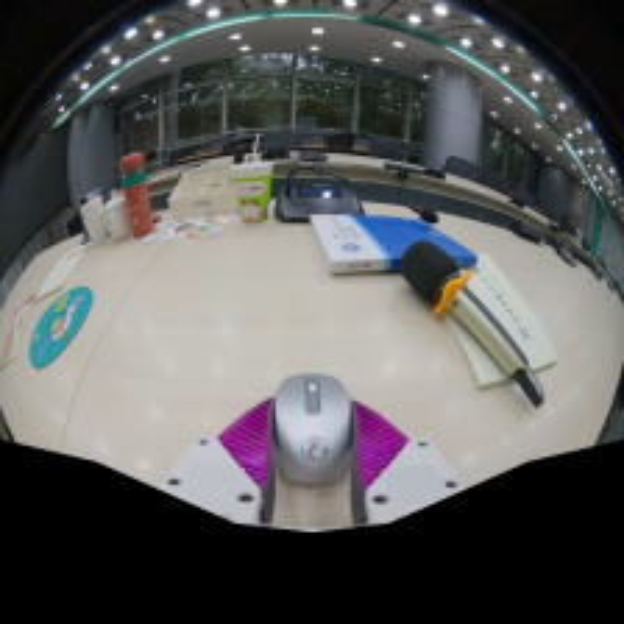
Query: Need depth of the point at [123, 305] from the camera. Measure in centimetres.
Result: 29.0
Query: Which of the two, the grey computer mouse seen at [310, 424] or the blue-and-white book seen at [377, 240], is further from the camera?
Result: blue-and-white book
Query: Roughly how far is the grey computer mouse seen at [310, 424] from the blue-and-white book seen at [377, 240] in the actual scene in centimetres?
Result: 34.5
Query: The pale table seen at [224, 321] to the point at [174, 210], how far in centimetres?
Result: 47.5
